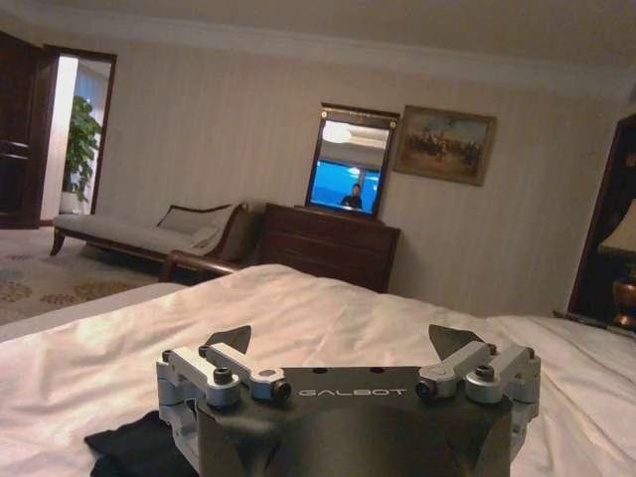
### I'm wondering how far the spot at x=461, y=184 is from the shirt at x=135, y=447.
Roughly 137.7 inches

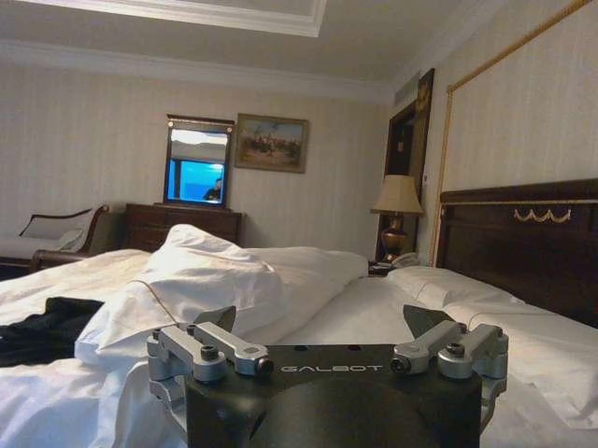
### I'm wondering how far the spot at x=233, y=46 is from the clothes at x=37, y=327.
Roughly 133.1 inches

